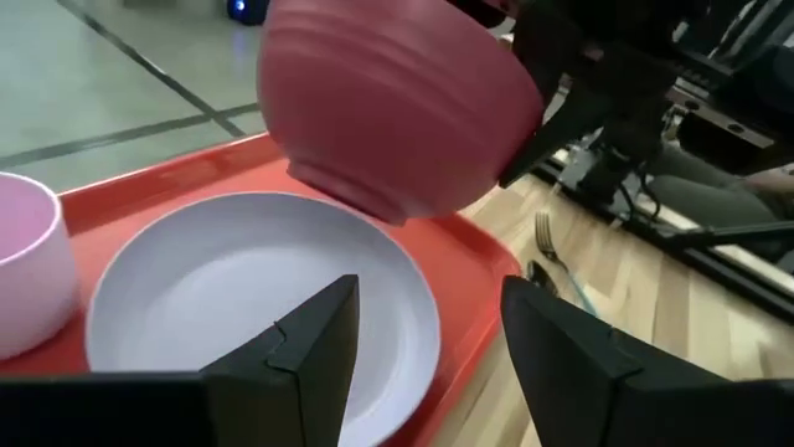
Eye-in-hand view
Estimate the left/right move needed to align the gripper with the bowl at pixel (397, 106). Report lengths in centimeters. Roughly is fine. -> left 1
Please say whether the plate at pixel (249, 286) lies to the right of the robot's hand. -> No.
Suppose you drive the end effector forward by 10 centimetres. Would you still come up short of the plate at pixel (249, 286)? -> Yes.
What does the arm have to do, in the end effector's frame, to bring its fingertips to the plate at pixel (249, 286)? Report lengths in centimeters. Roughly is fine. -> left 14, down 11 and forward 21
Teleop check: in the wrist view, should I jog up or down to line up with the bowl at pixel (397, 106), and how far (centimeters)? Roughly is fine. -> up 5
